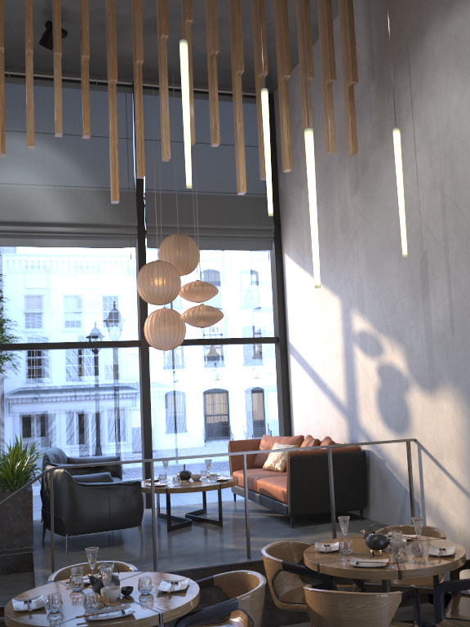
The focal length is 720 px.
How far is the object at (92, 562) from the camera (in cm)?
441.7
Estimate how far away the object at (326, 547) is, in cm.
507.8
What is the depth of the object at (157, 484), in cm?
741.2
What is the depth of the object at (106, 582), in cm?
394.7
